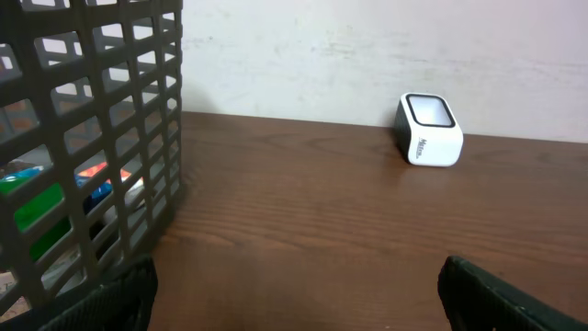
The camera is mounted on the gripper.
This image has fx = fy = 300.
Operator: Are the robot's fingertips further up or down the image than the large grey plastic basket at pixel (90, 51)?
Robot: Down
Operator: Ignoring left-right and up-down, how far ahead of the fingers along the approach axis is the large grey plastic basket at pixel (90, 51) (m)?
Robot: 0.098 m
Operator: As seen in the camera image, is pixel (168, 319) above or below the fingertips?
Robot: Below
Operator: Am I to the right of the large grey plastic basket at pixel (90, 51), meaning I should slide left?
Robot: Yes
